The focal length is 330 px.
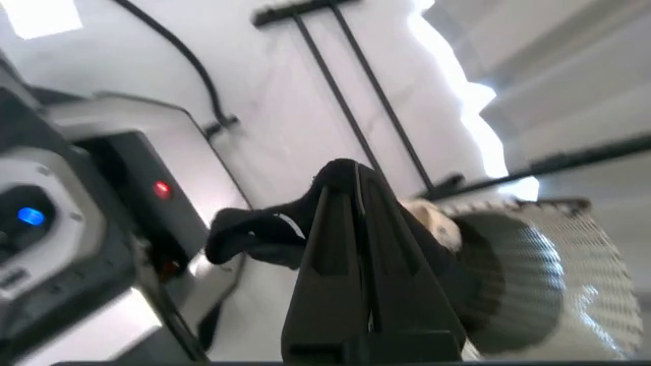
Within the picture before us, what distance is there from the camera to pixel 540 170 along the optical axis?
616 millimetres

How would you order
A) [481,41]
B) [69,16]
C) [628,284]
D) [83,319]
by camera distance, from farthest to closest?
[481,41] > [69,16] > [628,284] > [83,319]

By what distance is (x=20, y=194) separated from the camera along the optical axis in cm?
35.1

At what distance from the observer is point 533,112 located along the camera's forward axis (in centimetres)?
101.2

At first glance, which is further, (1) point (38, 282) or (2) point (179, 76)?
(2) point (179, 76)

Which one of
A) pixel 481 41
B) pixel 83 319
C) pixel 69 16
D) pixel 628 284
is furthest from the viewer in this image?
pixel 481 41

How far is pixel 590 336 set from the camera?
0.694m

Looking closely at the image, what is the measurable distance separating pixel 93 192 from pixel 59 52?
649 millimetres

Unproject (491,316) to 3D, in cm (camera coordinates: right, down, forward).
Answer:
(46.2, 36.9, 89.1)

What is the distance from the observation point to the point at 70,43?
31.40 inches

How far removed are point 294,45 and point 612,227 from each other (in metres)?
1.103

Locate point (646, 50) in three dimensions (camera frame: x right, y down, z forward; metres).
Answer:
(0.738, -0.303, 0.738)

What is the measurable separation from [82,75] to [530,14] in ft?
3.956

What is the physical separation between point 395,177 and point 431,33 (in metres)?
0.564

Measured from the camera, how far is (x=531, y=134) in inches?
41.12

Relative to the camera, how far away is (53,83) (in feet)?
2.560

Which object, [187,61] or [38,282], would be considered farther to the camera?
[187,61]

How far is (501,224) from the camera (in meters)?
0.797

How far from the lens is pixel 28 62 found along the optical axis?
0.773 metres

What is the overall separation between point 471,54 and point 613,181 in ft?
1.886

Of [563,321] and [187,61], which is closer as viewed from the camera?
[563,321]

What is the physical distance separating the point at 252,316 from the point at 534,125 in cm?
101.8

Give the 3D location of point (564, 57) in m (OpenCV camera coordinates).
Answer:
(0.661, -0.344, 0.887)
